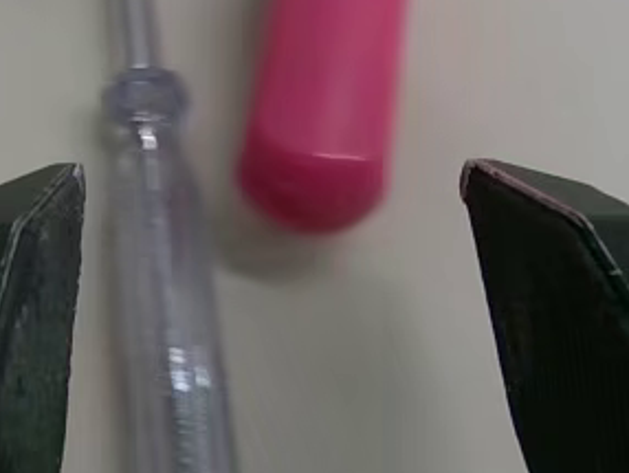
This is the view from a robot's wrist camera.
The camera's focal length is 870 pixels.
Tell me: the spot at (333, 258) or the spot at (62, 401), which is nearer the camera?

The spot at (62, 401) is closest.

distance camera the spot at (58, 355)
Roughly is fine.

Maybe 9 cm.

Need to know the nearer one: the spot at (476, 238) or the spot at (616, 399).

The spot at (616, 399), by the look of it.

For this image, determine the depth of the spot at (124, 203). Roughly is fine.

About 12 cm.

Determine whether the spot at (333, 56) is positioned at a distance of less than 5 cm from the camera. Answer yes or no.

no

